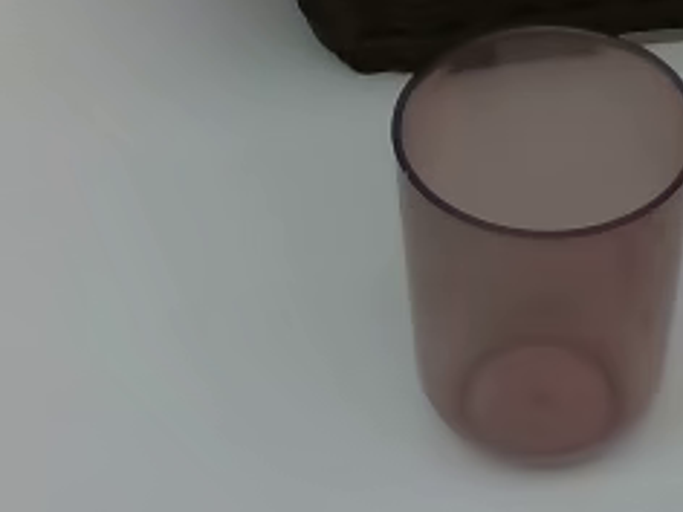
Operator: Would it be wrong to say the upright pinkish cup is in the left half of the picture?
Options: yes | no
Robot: yes
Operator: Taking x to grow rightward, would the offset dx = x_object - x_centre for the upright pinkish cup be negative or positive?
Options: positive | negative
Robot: positive
